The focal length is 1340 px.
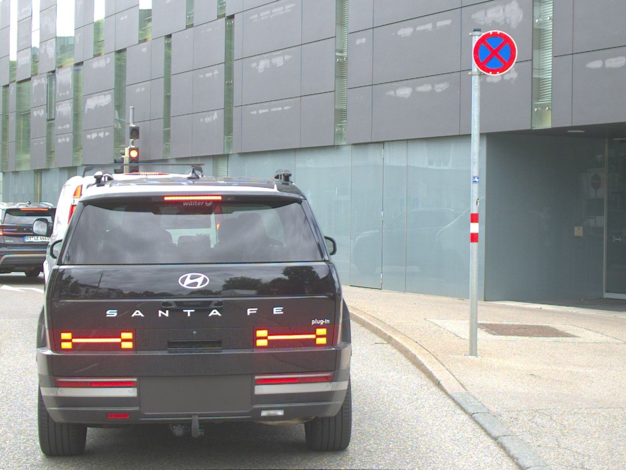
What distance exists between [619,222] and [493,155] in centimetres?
267

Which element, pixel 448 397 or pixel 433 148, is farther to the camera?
pixel 433 148

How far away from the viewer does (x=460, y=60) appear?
2300 cm

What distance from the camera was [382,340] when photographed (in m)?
15.1

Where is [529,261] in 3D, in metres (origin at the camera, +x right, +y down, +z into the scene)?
(3.60, 0.44, 22.44)

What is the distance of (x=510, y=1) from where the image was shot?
21738mm

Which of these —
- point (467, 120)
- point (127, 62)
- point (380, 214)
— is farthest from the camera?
point (127, 62)

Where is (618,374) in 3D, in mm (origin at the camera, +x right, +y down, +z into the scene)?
(2721, 1232, 12000)

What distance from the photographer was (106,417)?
7.28 m

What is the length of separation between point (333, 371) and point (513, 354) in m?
6.01

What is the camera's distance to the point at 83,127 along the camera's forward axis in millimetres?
42353

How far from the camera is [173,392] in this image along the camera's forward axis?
24.2ft

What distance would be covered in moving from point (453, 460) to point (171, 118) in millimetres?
27974

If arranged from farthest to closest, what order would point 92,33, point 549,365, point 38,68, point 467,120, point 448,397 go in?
point 38,68
point 92,33
point 467,120
point 549,365
point 448,397

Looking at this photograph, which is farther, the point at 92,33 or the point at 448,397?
the point at 92,33

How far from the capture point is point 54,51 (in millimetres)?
45415

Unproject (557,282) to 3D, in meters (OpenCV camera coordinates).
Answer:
(4.13, 0.81, 22.76)

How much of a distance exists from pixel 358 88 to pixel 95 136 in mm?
16537

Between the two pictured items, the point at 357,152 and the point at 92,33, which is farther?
the point at 92,33

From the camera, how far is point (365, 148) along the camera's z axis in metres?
26.2

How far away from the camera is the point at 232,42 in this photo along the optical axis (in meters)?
31.7

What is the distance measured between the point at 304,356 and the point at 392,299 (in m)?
13.8

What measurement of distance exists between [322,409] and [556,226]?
16.0 meters
